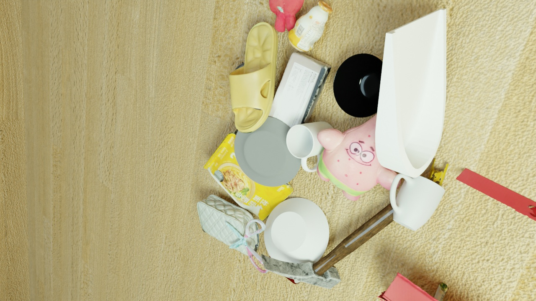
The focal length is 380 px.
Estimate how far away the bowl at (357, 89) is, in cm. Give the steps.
Edge pixels: (358, 53), (358, 117)
True size: about 12.9 cm
Apparent size = 117 - 53 = 64 px
Distance = focal length * true size / apparent size = 380 * 12.9 / 64 = 76.6 cm
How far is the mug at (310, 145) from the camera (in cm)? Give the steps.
Edge pixels: (309, 122), (309, 172)
True size: about 11.1 cm
Apparent size = 172 - 122 = 50 px
Distance = focal length * true size / apparent size = 380 * 11.1 / 50 = 84.4 cm
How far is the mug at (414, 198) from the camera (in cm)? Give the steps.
Edge pixels: (423, 177), (400, 224)
True size: about 9.7 cm
Apparent size = sqrt((423 - 400)^2 + (224 - 177)^2) = 52 px
Distance = focal length * true size / apparent size = 380 * 9.7 / 52 = 70.9 cm
